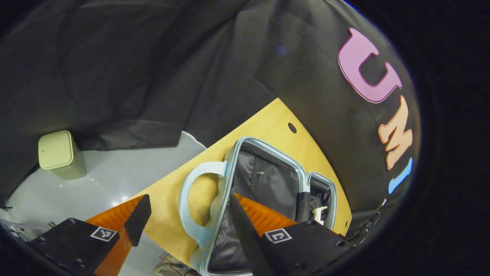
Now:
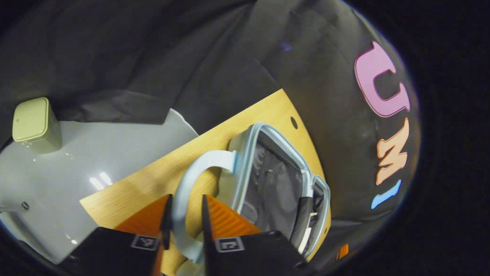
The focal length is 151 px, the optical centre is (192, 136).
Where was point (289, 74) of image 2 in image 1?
[281, 83]
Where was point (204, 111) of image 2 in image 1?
[212, 130]
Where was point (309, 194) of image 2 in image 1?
[306, 189]
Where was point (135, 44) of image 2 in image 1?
[140, 79]
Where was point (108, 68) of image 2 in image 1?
[121, 101]
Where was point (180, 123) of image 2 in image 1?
[193, 143]
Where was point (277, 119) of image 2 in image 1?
[273, 128]
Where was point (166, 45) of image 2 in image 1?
[167, 76]
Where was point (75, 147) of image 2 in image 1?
[98, 172]
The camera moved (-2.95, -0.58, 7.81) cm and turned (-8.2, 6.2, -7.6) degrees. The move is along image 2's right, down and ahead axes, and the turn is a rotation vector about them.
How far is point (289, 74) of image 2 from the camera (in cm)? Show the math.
Same point in image 1: (281, 83)
Lens distortion: too large to triangulate
Estimated depth ≈ 51.3 cm
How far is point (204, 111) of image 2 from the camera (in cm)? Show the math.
Same point in image 1: (212, 130)
Lens distortion: small
With the camera's turn undone = (212, 130) rotated by (8.2, -6.2, 7.6) degrees = (198, 110)
Shift in x = 198 - 204 = -6 px, too small to triangulate
Estimated depth ≈ 97.6 cm
